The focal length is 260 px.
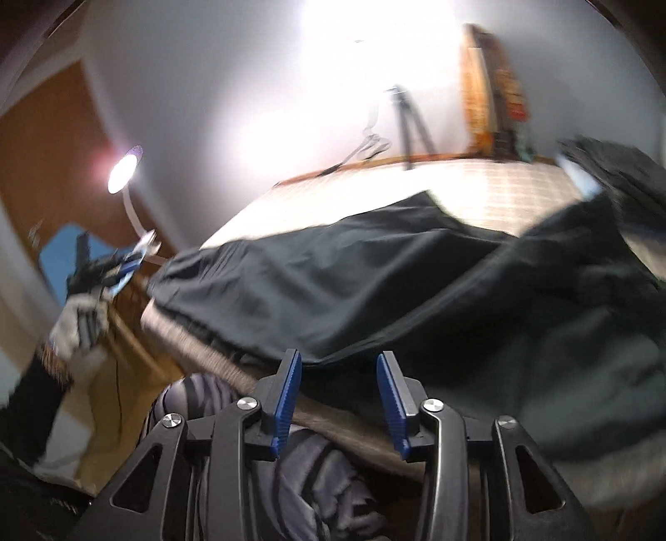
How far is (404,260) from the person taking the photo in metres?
0.224

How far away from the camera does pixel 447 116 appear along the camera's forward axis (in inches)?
18.55

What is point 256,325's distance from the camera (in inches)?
10.68

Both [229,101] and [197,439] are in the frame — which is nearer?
[197,439]

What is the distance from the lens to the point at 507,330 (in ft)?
0.546

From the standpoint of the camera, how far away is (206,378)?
21.0cm

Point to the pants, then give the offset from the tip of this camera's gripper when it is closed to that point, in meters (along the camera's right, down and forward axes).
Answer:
[333, 283], offset (-0.002, -0.037, 0.162)

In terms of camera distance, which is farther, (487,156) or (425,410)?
(487,156)

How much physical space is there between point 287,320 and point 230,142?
2.890 feet

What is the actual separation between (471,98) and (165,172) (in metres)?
1.488

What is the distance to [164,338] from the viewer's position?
0.366 meters

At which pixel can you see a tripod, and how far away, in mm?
(403, 116), 490 mm

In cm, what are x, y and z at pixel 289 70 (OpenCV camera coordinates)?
(-12.6, -59.3, 51.7)

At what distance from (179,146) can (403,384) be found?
4.358ft

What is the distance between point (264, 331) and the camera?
0.847 ft

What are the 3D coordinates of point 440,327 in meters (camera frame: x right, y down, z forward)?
(0.078, 0.032, 0.175)

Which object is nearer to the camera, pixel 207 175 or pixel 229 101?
pixel 229 101

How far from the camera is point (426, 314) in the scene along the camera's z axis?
173mm

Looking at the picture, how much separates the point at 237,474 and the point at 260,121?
35.83 inches
